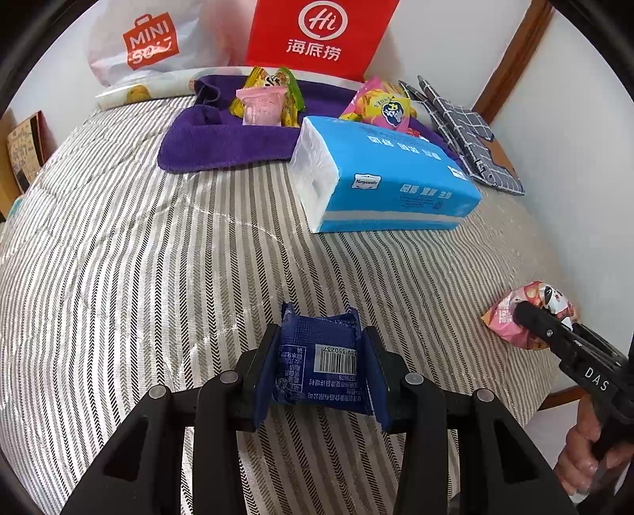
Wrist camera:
How far into the scene is the spot at pixel (137, 209), counting from the camera? [millimeters] Roughly is fine. Leave out the unit.
Answer: 144
please estimate depth for the spot at pixel (159, 109)
[millimeters] Roughly is fine. Leave out the unit.
Answer: 234
Which one is deeper in the image, the spot at pixel (125, 237) or the spot at pixel (324, 459)?
Answer: spot at pixel (125, 237)
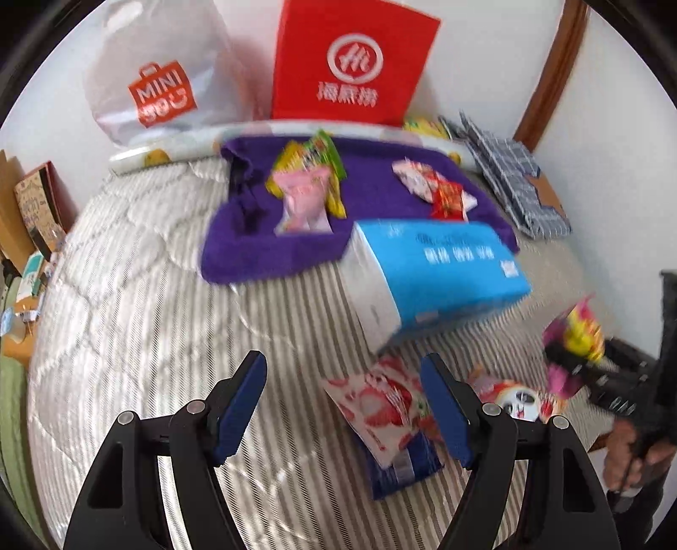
How far into the scene is the spot at pixel (333, 333), counting from the camera? [millimeters] Roughly is fine. Leave out the unit.
Answer: 196
please estimate depth for the spot at pixel (532, 144)
[millimeters] Roughly is fine. Leave out the unit.
Answer: 528
Which one is deeper in the image, the spot at pixel (353, 291) or the spot at pixel (527, 184)?
Answer: spot at pixel (527, 184)
